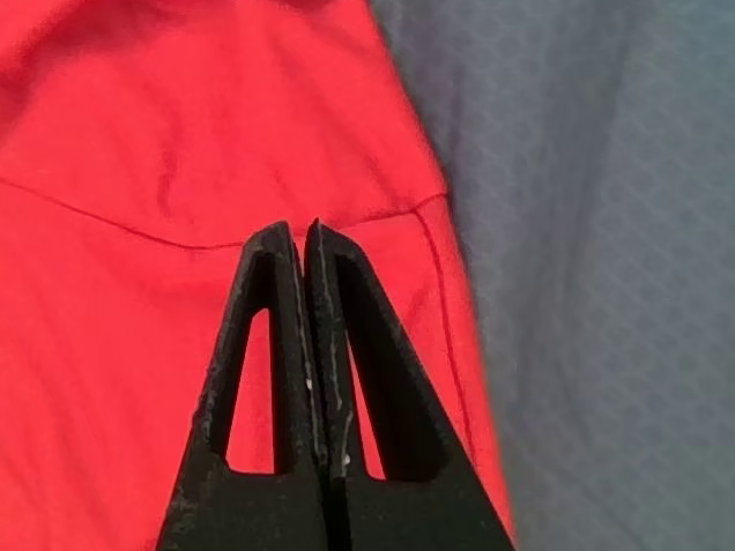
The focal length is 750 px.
[INFO] point x=633, y=298 distance to camera: 23.0 centimeters
[INFO] depth to point x=127, y=352: 22.4 centimeters
[INFO] point x=528, y=17 camera depth: 21.7 centimeters
